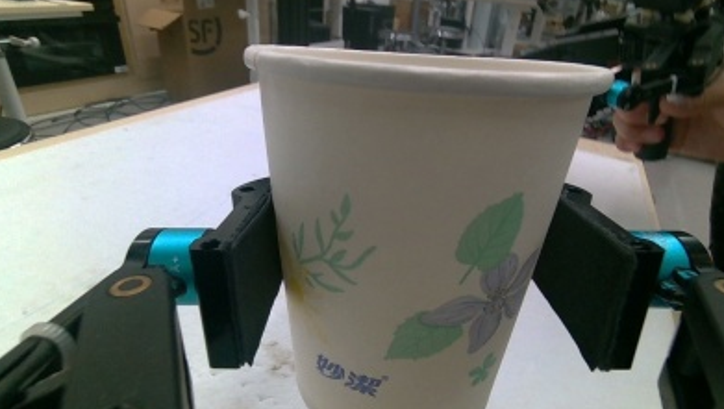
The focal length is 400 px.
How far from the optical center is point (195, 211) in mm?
294

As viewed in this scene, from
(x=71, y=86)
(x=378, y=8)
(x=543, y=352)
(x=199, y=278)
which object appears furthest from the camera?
(x=378, y=8)

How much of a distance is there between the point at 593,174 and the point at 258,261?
419 mm

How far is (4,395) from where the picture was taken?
0.05 meters

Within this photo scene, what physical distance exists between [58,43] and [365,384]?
2835 mm

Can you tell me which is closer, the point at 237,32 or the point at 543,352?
the point at 543,352

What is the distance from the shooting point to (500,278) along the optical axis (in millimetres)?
75

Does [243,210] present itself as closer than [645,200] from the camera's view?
Yes

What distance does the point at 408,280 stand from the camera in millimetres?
71

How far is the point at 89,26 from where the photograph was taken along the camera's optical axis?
7.504ft

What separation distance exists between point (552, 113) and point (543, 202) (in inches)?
0.69

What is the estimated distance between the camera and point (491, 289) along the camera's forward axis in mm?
75

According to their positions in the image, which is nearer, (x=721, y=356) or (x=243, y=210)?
(x=721, y=356)

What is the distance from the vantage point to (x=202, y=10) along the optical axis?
229.7 centimetres

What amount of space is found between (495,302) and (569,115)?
0.123 ft

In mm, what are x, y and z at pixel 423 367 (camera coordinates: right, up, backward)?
(12, -33, -81)

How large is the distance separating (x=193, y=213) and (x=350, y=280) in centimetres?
24.9

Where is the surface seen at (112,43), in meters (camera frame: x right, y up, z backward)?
(-1.495, 0.965, -2.411)

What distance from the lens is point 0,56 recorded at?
1466mm

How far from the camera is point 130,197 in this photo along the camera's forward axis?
30.7cm

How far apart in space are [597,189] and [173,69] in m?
2.60

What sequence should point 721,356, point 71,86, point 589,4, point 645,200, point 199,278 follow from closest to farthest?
point 721,356 → point 199,278 → point 645,200 → point 589,4 → point 71,86

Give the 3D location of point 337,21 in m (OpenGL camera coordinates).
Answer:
(-0.164, 1.255, -2.738)
